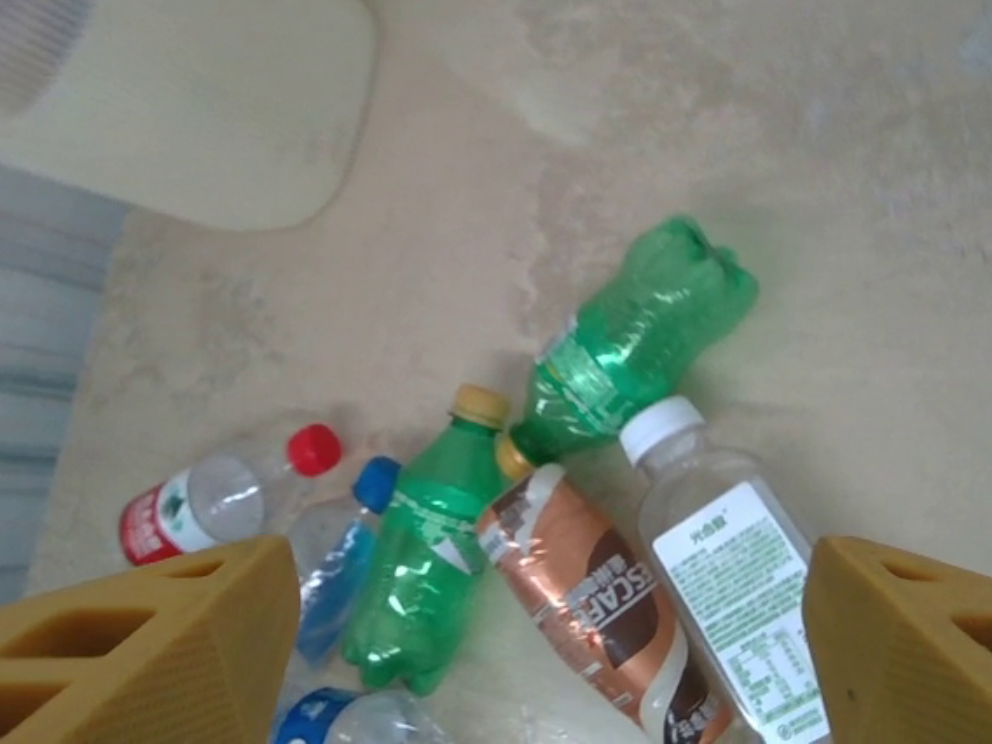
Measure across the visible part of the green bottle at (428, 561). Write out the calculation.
Actual size ≈ 16.0 cm
Edge pixels: (385, 685), (488, 392)
Apparent size = √((488 - 385)² + (685 - 392)²) = 311 px
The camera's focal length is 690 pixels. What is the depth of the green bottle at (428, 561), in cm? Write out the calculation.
Depth = focal length · actual size / apparent size = 690 · 16.0 / 311 = 35.5 cm
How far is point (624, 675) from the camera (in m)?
0.291
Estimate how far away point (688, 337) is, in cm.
31.6
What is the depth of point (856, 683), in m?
0.080
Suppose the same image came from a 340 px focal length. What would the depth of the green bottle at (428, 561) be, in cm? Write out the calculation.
Depth = focal length · actual size / apparent size = 340 · 16.0 / 311 = 17.5 cm
